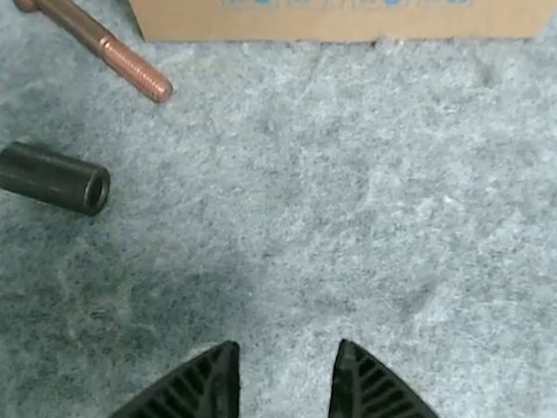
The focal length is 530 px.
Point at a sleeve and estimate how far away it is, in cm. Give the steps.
Pixel: (54, 177)
Edge pixels: (44, 201), (60, 153)
Span in the image = √((60 − 44)² + (201 − 153)²) = 51 px
Actual span ≈ 1.7 cm
Depth = focal length × actual span ÷ span in the image = 530 × 1.7 ÷ 51 = 17.7 cm
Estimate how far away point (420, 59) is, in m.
0.202
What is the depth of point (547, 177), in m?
0.191
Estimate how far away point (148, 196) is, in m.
0.190
